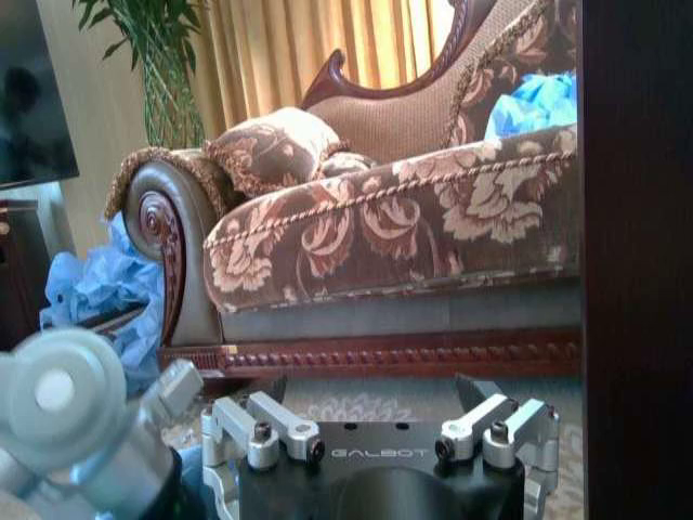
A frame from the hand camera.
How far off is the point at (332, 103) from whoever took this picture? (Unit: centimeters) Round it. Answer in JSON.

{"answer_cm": 174}

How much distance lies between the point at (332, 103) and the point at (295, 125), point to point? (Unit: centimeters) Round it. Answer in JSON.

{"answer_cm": 56}

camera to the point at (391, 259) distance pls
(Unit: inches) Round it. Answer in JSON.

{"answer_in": 31}

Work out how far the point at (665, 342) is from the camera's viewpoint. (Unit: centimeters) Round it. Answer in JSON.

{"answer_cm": 41}

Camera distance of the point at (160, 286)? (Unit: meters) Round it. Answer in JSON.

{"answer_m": 1.43}

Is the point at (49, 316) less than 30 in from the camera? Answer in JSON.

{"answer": false}

